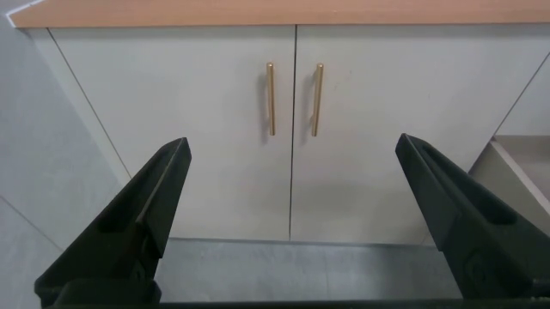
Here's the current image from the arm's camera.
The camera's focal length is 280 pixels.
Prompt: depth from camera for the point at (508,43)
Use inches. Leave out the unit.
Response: 16.6

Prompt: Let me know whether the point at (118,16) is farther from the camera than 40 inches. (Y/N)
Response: N

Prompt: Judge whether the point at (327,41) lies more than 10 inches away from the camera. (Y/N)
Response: Y

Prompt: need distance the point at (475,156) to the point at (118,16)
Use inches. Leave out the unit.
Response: 28.3

